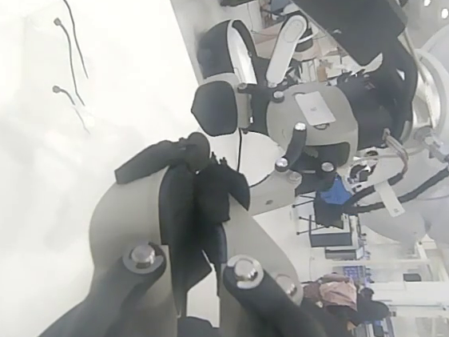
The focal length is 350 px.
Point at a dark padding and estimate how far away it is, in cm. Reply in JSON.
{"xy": [213, 106], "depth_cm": 31.2}
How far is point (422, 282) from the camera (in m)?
4.391
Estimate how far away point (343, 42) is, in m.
0.195
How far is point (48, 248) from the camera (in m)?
0.306
